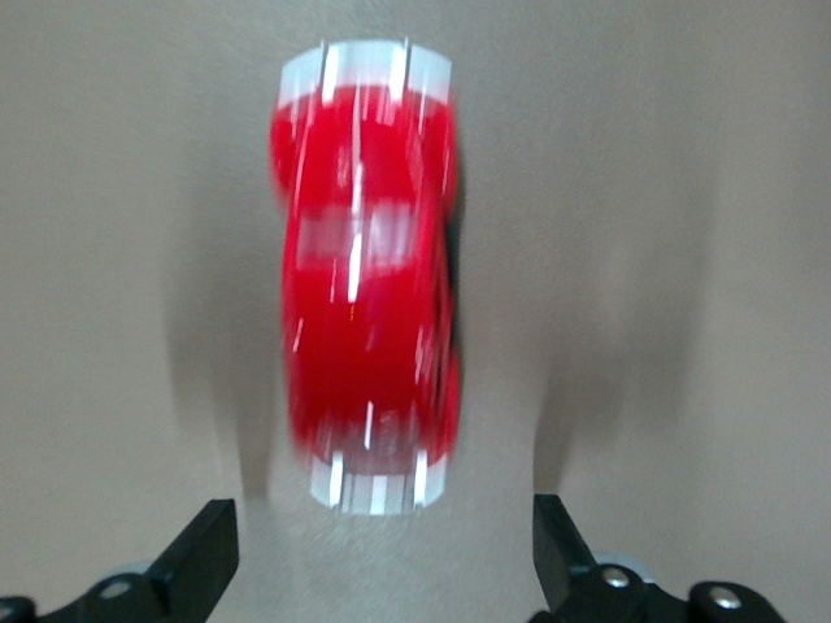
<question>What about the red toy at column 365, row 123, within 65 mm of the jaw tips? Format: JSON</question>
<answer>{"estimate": false}</answer>
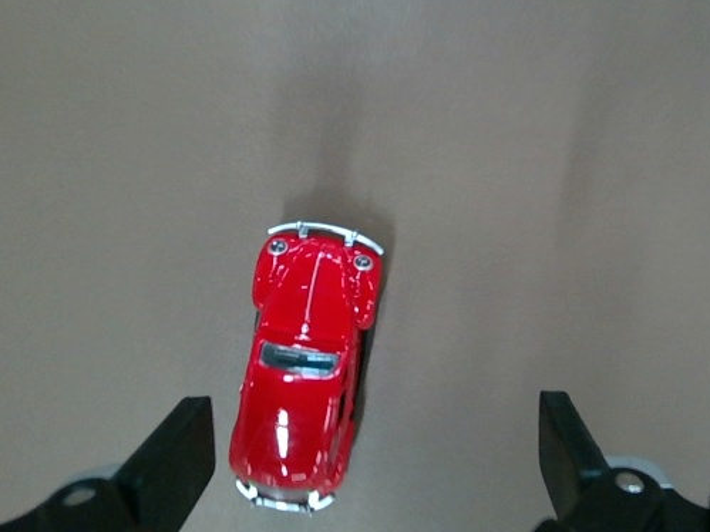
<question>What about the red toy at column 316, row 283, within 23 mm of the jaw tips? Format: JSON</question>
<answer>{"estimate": false}</answer>
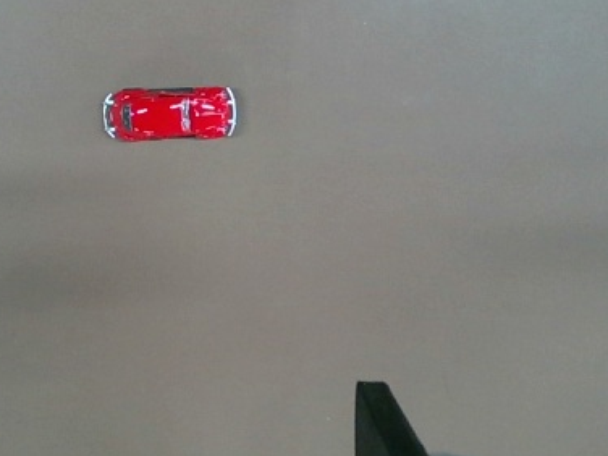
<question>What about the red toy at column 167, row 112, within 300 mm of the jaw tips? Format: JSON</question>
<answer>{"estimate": false}</answer>
